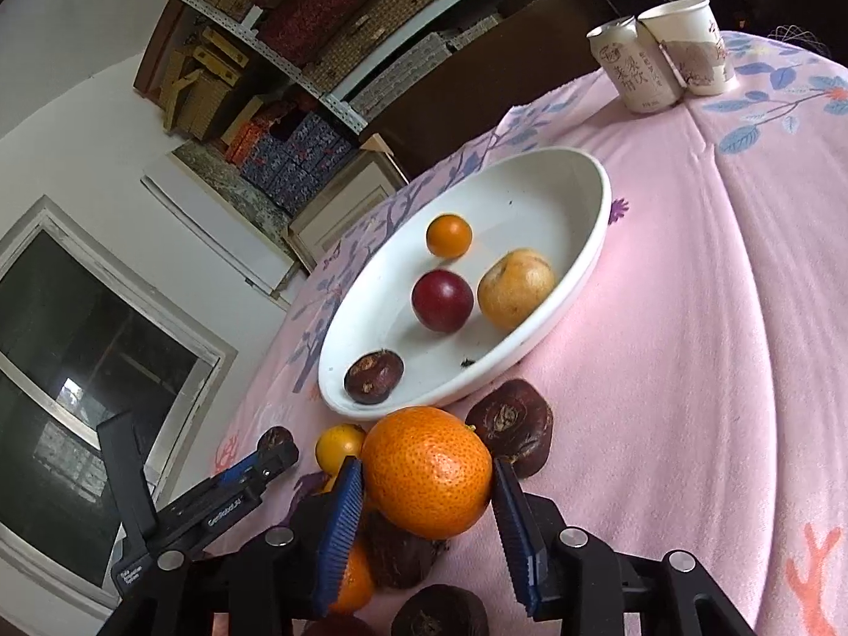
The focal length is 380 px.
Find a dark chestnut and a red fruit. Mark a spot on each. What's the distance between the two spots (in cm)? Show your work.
Dark chestnut: pixel (512, 419), depth ≈ 15.3 cm
Red fruit: pixel (441, 295), depth ≈ 22.3 cm
Offset in the image plane ≈ 7.1 cm
Depth offset = 22.3 - 15.3 = 7.0 cm
Distance = sqrt(offset in the image plane^2 + depth offset^2) = sqrt(7.1^2 + 7.0^2) = 10.0 cm
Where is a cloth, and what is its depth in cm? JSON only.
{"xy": [725, 380], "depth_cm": 10.8}
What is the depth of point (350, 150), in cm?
122.1
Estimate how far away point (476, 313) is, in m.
0.235
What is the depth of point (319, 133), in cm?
117.7
